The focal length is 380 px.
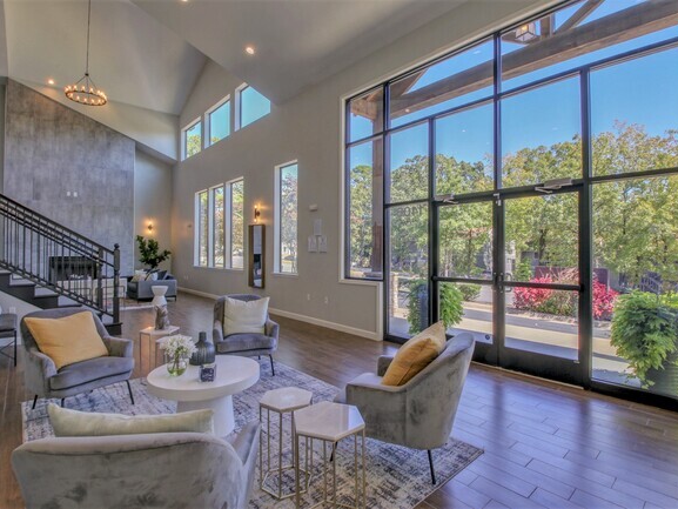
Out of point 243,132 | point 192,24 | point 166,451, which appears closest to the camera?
point 166,451

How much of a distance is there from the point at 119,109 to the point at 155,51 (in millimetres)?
2317

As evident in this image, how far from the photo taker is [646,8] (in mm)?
3607

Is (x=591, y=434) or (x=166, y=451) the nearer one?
(x=166, y=451)

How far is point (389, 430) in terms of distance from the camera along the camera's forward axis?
2.36m

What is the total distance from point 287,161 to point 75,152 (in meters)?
7.30

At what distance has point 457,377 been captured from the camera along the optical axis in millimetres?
2344

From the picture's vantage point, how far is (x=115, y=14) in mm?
9481

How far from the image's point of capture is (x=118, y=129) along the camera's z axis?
11.7m

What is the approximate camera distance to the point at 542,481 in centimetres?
234

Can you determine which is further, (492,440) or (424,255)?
(424,255)

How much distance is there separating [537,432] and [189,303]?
8.68 m

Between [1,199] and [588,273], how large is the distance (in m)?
8.24

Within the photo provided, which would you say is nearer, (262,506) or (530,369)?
(262,506)

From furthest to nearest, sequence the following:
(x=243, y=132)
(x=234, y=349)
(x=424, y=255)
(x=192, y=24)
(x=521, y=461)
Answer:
1. (x=243, y=132)
2. (x=192, y=24)
3. (x=424, y=255)
4. (x=234, y=349)
5. (x=521, y=461)

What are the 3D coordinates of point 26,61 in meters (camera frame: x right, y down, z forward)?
(-8.12, -5.01, 9.88)

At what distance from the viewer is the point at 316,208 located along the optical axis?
23.7 feet

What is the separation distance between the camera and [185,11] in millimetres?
6375

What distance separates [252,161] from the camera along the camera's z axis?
926 cm

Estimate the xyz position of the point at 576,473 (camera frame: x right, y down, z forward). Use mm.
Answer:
(1526, 1404, 2416)

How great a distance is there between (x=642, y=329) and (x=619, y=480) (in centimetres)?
176

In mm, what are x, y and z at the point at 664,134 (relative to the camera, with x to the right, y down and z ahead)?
(3029, -1116, 3489)

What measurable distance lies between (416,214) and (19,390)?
5121 mm
